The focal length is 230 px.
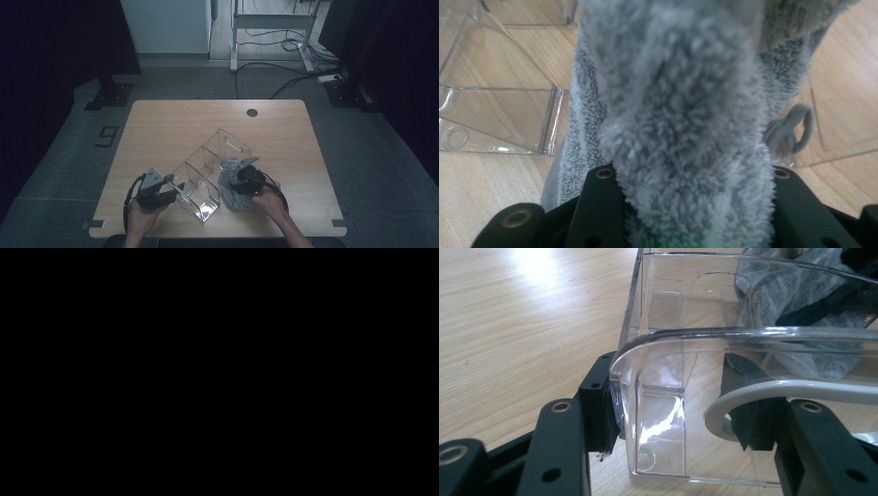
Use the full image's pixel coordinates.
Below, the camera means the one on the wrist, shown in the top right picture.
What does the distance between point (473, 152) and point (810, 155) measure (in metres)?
0.214

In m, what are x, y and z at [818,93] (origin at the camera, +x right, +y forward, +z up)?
(0.108, 0.151, 0.020)

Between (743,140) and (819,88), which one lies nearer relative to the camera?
(743,140)

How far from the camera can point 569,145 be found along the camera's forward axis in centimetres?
10.3

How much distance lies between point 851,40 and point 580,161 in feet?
0.664

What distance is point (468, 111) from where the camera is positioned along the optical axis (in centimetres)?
15.5

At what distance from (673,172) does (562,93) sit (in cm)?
12.2

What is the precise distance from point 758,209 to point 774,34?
52mm

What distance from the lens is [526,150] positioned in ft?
0.474

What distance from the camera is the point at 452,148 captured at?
147 mm

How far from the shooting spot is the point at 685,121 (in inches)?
2.42

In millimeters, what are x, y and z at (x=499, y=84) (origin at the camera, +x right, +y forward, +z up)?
(-114, 161, 28)

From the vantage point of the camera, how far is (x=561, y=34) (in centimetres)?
17.3

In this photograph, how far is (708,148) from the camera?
0.062 meters

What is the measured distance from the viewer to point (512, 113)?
6.03 inches

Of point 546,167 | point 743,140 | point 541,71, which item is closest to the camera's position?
point 743,140

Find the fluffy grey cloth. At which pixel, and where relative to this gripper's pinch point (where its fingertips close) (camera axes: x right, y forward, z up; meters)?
(682, 134), offset (-0.002, -0.050, 0.003)

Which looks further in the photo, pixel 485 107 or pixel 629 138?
pixel 485 107
